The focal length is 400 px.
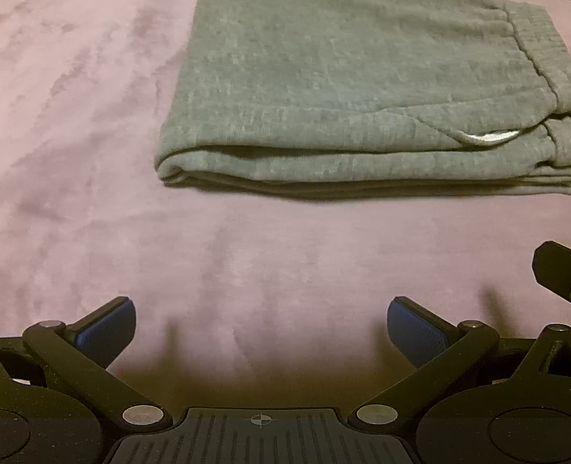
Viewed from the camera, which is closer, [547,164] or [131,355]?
[131,355]

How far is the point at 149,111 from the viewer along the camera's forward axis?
270 millimetres

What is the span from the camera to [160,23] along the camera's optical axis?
32.6 cm

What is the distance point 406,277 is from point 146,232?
6.05 inches

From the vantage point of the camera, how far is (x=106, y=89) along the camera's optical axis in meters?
0.279

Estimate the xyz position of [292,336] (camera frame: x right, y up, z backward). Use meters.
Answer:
(0.004, -0.054, -0.202)

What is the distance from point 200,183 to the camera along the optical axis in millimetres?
244

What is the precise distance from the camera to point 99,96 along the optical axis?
27.4cm

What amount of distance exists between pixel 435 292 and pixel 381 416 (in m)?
0.168

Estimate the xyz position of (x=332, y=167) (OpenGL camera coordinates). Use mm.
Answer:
(26, 36, -221)

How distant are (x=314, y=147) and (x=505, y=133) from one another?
5.27 inches

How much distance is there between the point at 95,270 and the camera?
0.208 meters

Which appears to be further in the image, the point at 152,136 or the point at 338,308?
the point at 152,136

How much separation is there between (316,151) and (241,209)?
0.057 meters

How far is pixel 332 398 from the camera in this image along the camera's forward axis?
0.614ft

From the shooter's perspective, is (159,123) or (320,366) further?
(159,123)

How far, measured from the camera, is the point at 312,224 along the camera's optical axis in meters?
0.237

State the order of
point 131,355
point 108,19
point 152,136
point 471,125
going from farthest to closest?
point 108,19
point 152,136
point 471,125
point 131,355

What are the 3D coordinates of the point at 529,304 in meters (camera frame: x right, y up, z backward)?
(0.156, -0.048, -0.216)

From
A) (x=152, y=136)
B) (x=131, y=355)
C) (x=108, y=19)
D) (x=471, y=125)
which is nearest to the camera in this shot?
(x=131, y=355)

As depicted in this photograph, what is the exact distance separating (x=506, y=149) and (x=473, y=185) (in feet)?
0.118

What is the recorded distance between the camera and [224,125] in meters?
0.211

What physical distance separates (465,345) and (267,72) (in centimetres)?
20.2
